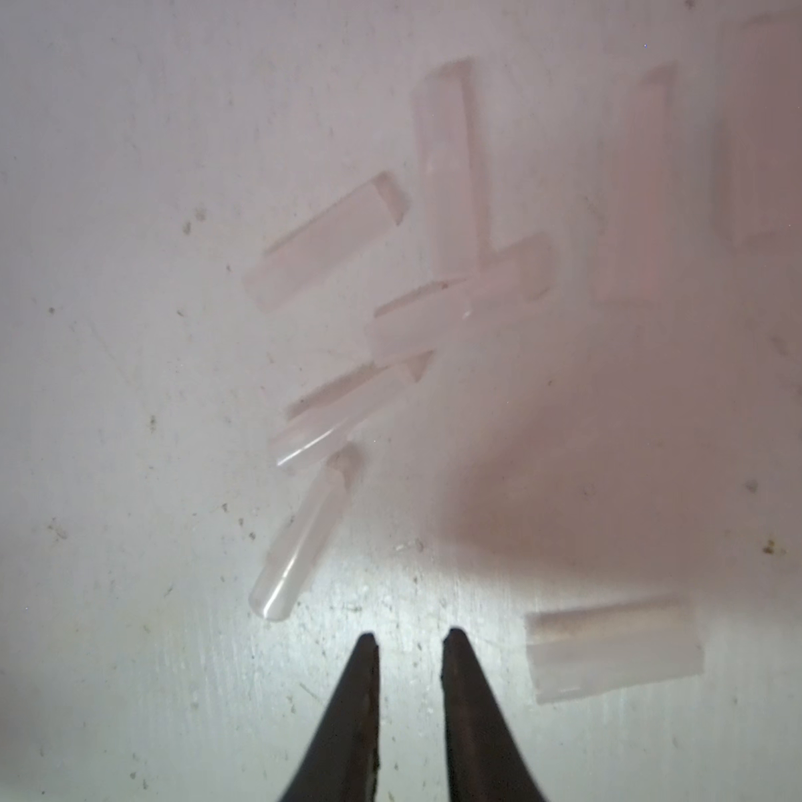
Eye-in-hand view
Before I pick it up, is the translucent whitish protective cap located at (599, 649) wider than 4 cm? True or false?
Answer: false
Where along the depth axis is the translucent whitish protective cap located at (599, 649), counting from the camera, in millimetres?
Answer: 119 mm
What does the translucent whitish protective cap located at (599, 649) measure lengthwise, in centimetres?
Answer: 4 cm
